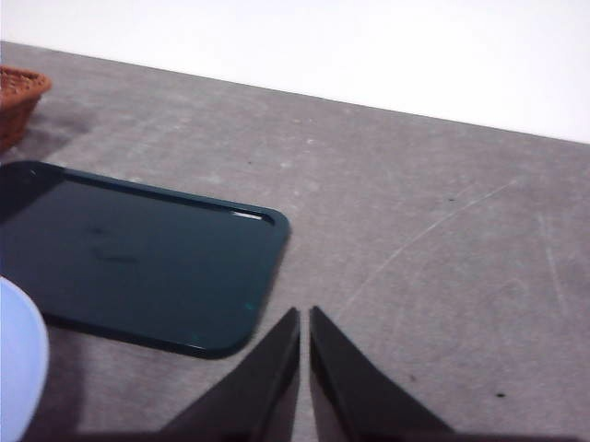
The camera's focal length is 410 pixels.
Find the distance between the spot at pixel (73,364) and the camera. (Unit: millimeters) 230 mm
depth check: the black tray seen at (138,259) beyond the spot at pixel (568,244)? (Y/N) N
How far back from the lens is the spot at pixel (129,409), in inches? 8.4 in
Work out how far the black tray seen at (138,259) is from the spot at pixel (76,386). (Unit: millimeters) 102 mm
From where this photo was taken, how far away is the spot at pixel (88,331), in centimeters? 24.8 cm
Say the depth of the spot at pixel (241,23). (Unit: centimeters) 63.7 cm
